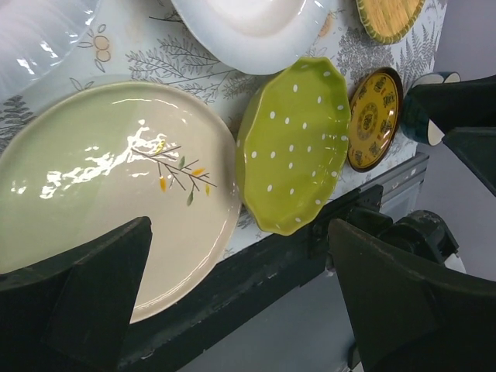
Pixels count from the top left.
end effector approach distance the cream plate at (122,151) ... 8.6 centimetres
the cream plate at (122,151) left or right of hand ... left
the woven plate at (388,19) left-right relation to gripper ... right
jaw tip to the large white plate at (40,30) distance ... 14.0 centimetres
